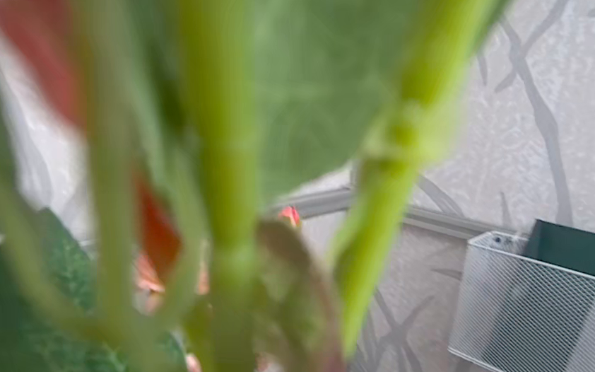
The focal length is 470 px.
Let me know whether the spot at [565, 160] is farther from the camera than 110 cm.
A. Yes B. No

B

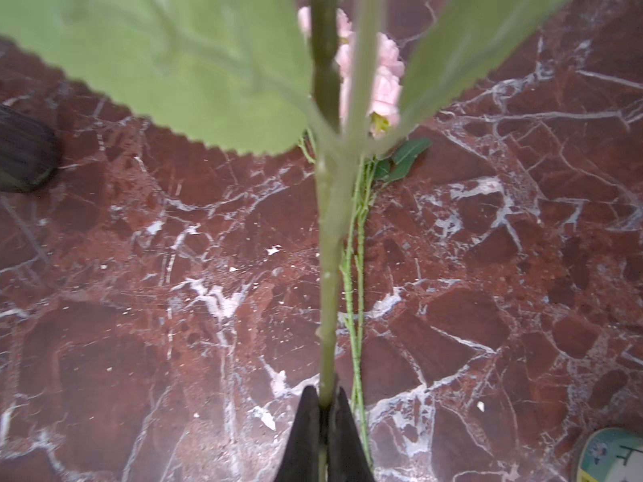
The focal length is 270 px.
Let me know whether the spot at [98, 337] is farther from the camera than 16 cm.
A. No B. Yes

B

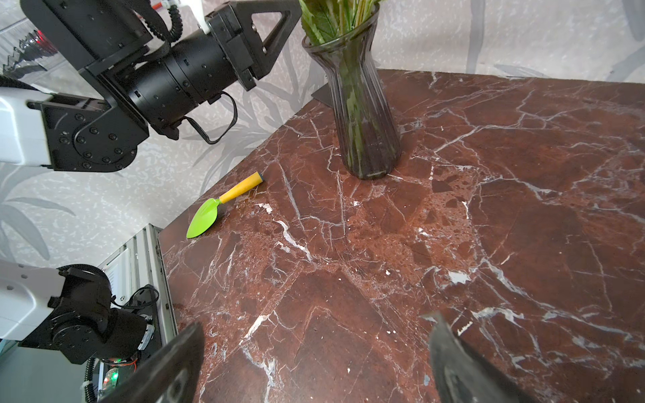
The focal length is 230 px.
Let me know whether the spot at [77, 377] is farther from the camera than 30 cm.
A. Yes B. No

A

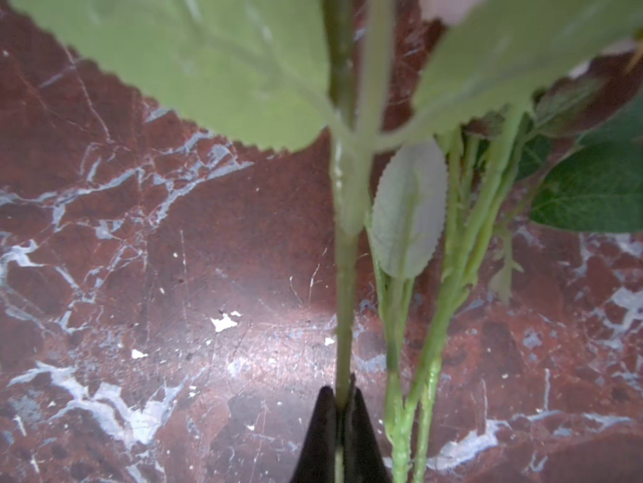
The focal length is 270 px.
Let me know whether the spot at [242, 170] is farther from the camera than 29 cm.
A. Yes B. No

B

